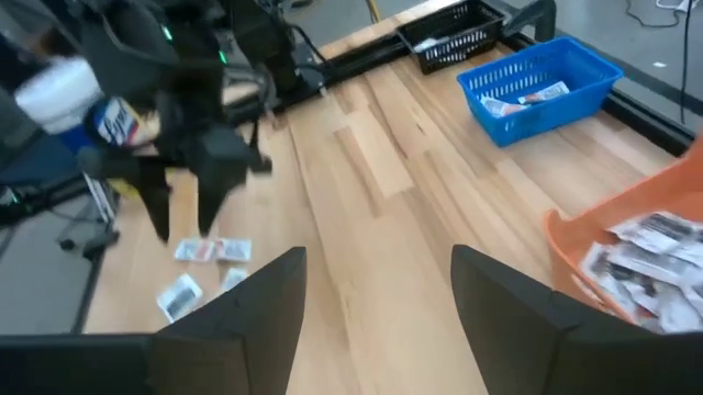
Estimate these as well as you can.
Suppose the robot wants the orange bin at pixel column 670, row 191 dead centre in its view. Should it rotate the camera left or right? right
If the white packet at pixel column 181, row 295 gets towed away from the middle of the image, which side goes last, right or left? right
If you had to point to where the orange bin at pixel column 670, row 191 isn't, would you point left or right of centre? left
For someone behind the camera facing the same way, is the white packet at pixel column 181, row 295 on their left-hand side? yes
